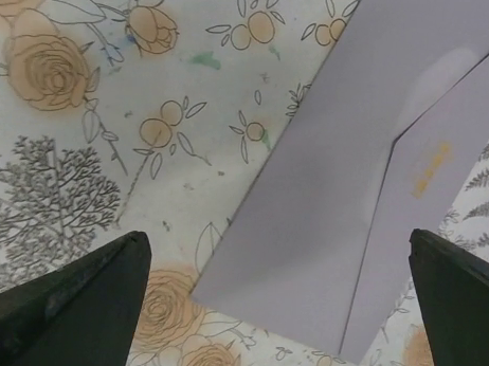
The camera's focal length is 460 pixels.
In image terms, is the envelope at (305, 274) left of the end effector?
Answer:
No.
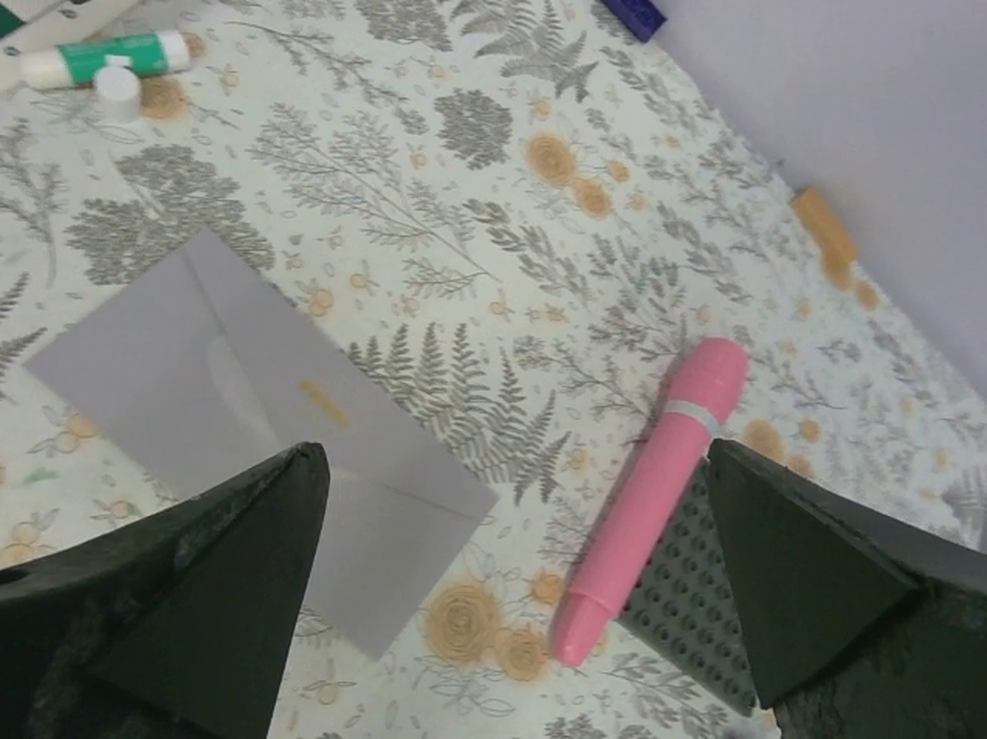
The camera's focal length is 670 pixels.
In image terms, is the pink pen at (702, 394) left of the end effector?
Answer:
No.
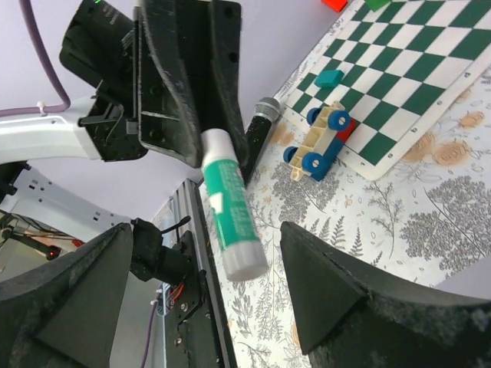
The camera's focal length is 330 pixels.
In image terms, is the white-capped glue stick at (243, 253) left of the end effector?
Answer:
No.
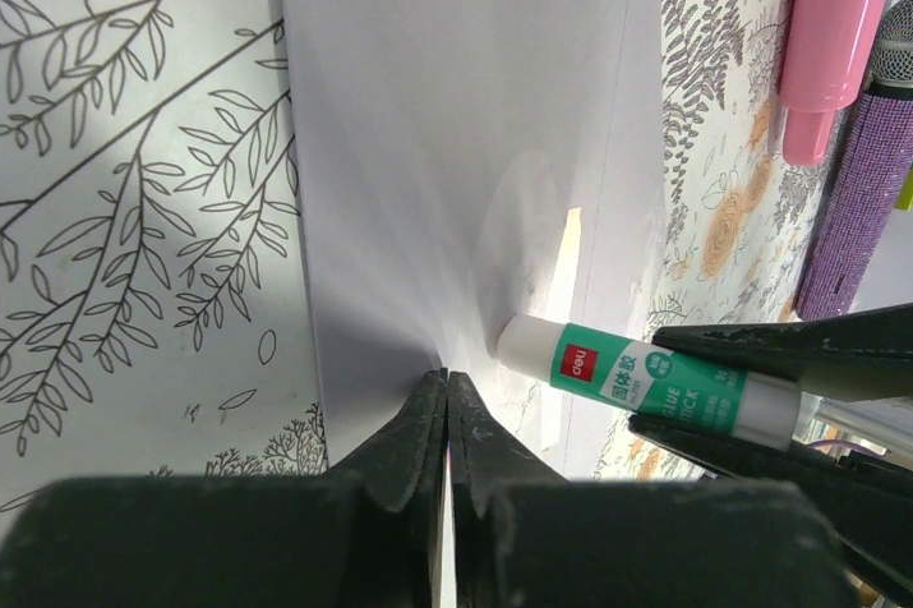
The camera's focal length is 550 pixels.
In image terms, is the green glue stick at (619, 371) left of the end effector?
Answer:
No.
